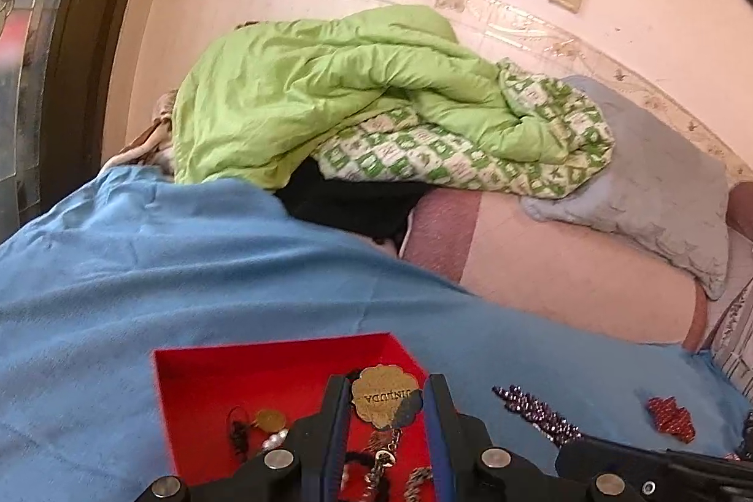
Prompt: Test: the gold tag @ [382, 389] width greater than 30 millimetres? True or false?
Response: false

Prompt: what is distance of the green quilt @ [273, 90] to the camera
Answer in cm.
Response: 54.6 centimetres

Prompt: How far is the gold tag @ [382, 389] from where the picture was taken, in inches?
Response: 4.8 inches

